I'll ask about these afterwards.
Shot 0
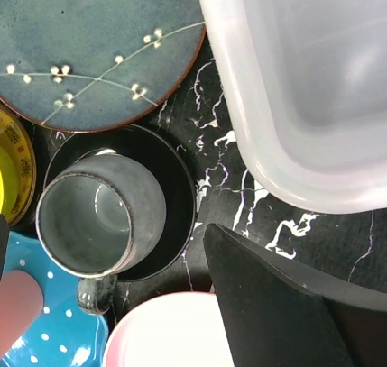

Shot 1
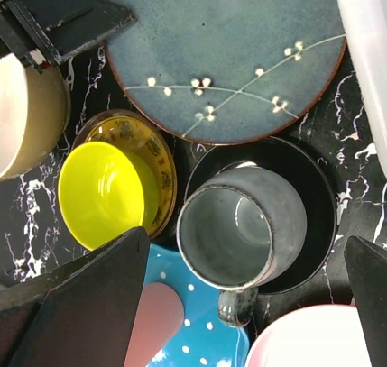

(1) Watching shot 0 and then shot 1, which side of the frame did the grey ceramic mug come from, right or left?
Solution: left
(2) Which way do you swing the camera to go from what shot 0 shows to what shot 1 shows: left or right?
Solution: left
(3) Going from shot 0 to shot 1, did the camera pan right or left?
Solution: left
